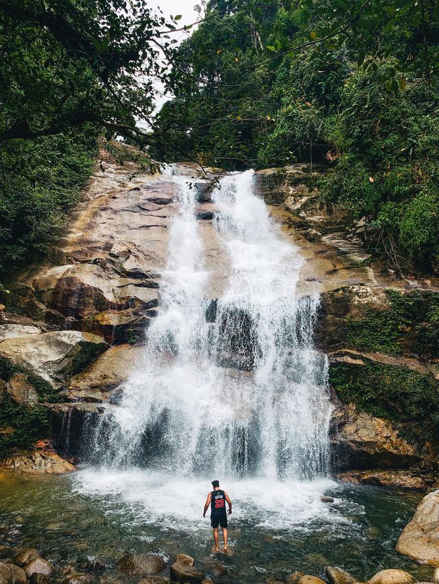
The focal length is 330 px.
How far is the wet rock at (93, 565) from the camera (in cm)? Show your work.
Endpoints: (84, 566), (105, 567)
Real span ≈ 35.7 cm
Span in the image = √((105 - 84)² + (567 - 566)²) = 21 px
Depth = focal length · real span / span in the image = 330 · 35.7 / 21 = 561.0 cm
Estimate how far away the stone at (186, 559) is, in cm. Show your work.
Endpoints: (176, 557), (194, 561)
Real span ≈ 33.1 cm
Span in the image = √((194 - 176)² + (561 - 557)²) = 18 px
Depth = focal length · real span / span in the image = 330 · 33.1 / 18 = 606.8 cm
